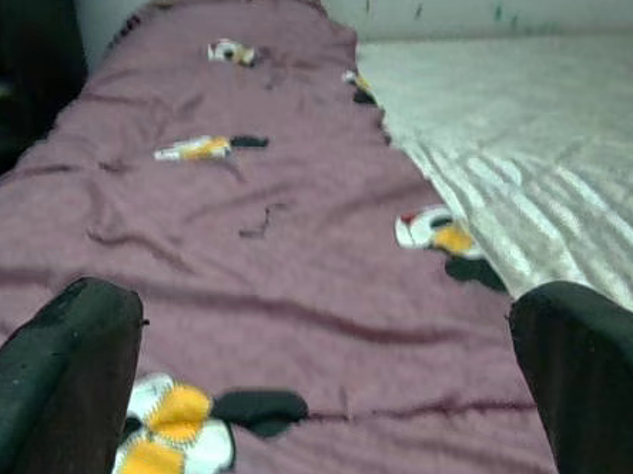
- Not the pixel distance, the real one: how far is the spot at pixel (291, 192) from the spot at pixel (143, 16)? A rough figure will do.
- Best guess: 88 centimetres.
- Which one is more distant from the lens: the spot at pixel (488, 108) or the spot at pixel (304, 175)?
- My answer is the spot at pixel (488, 108).
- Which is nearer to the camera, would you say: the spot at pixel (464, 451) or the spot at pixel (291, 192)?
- The spot at pixel (464, 451) is nearer the lens.
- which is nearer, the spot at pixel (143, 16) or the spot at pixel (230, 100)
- The spot at pixel (230, 100), I think.
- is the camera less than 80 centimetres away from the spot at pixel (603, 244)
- Yes
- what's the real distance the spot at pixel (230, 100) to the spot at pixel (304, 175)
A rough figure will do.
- Close to 32 centimetres.
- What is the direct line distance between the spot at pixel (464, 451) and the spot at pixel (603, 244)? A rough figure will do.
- approx 34 centimetres
